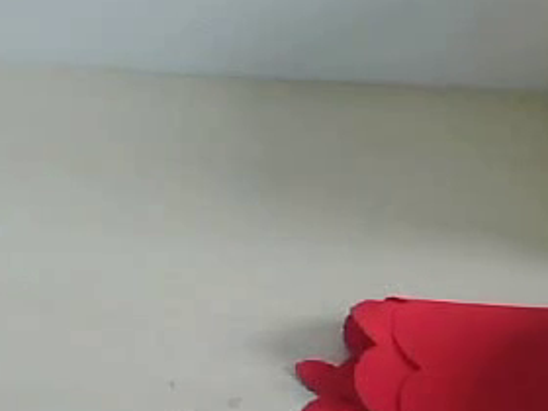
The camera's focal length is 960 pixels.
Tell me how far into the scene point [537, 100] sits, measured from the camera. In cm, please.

64.1 cm or so.

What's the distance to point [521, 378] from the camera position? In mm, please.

I'd say 382 mm.

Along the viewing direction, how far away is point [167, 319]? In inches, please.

Point [167, 319] sits about 16.2 in away.

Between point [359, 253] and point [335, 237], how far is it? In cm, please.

Estimated: 1.7 cm.

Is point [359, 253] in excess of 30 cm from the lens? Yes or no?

yes

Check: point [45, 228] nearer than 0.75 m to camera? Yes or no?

yes

